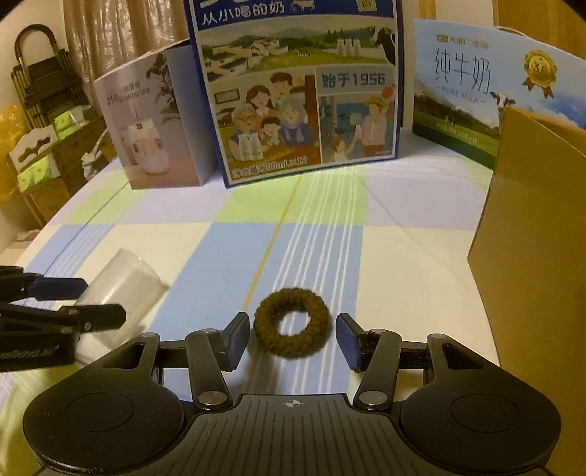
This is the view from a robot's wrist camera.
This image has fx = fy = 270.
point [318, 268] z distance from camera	20.7 cm
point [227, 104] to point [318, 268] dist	18.8 cm
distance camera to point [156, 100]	24.8 cm
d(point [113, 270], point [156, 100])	20.0 cm
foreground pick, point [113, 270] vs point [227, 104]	point [113, 270]
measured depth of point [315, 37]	21.1 cm
